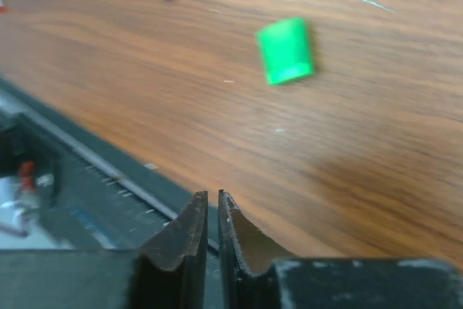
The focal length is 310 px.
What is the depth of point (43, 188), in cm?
38.3
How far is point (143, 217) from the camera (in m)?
0.282
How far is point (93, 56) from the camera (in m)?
0.297
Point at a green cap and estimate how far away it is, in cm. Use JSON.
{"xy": [286, 50], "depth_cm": 16.8}
